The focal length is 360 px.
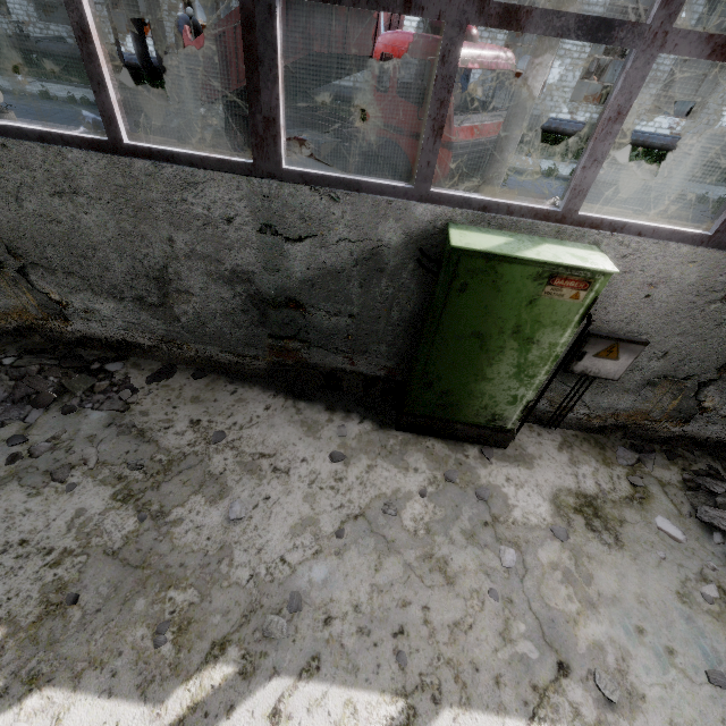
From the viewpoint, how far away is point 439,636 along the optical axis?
308 cm

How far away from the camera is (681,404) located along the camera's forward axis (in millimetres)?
4383

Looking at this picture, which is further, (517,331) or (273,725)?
(517,331)

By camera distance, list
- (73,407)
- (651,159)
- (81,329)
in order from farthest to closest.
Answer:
1. (651,159)
2. (81,329)
3. (73,407)

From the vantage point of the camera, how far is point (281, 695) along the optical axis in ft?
8.88

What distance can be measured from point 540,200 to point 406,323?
37.8ft

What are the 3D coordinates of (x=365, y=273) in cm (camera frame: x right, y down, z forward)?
(3, -92, 373)

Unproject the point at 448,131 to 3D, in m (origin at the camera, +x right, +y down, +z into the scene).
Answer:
(1.66, -4.51, 7.05)

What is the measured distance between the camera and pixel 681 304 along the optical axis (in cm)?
354

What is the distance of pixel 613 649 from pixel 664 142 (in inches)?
943

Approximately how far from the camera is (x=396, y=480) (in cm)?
410

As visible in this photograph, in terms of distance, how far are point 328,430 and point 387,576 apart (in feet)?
5.69

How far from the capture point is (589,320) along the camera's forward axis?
11.2ft

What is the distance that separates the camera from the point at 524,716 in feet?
9.09

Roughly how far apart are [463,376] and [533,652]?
2.48m

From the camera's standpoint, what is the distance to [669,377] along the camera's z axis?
413 centimetres

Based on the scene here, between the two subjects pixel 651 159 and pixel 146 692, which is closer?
pixel 146 692

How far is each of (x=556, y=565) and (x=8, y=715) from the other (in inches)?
178

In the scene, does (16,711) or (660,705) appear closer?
(16,711)

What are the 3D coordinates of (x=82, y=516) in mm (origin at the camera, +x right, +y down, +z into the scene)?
(-2677, 1465, 3461)

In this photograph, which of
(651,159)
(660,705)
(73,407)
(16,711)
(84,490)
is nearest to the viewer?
(16,711)

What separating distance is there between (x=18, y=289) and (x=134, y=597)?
3.94 metres

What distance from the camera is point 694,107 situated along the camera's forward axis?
92.2ft
